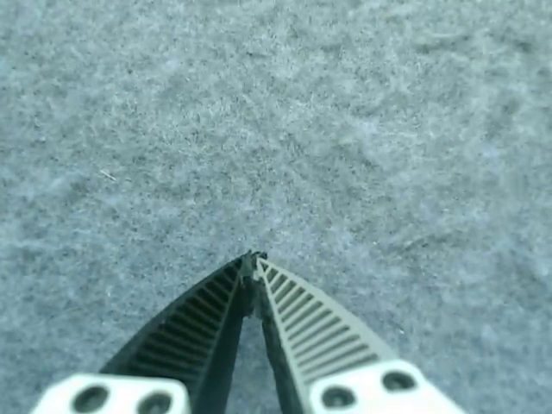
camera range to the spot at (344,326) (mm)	91
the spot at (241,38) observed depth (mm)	147
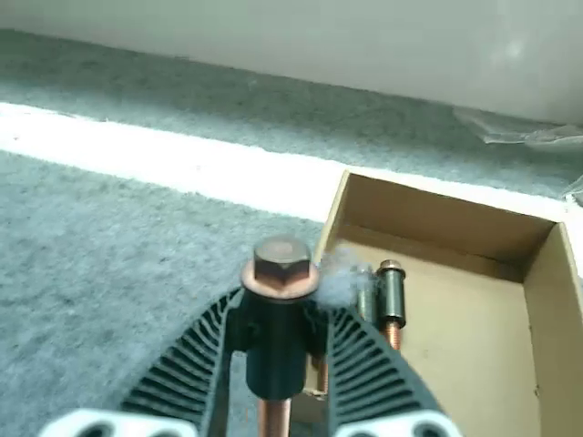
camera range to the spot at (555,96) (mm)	433
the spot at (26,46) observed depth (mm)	455
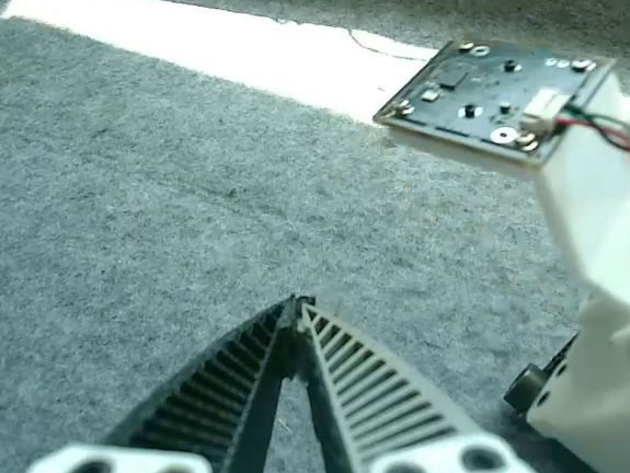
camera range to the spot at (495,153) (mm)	99
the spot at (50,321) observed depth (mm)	218
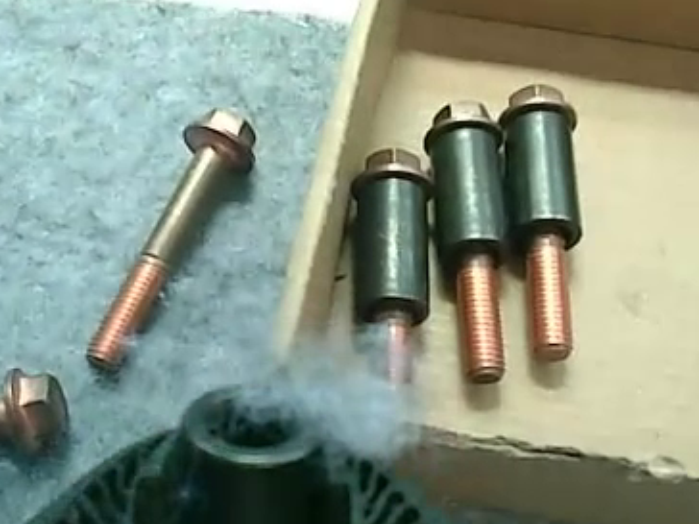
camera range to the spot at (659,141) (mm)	249
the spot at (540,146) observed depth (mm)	223
